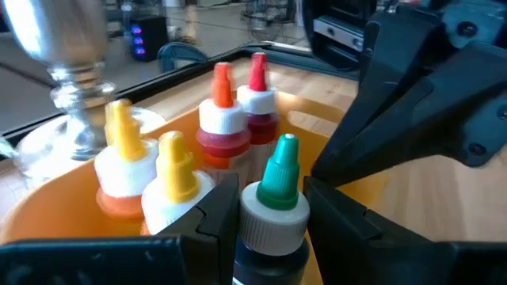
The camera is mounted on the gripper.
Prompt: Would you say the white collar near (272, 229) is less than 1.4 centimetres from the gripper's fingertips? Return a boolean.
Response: false

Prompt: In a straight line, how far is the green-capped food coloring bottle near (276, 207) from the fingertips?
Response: 20 millimetres

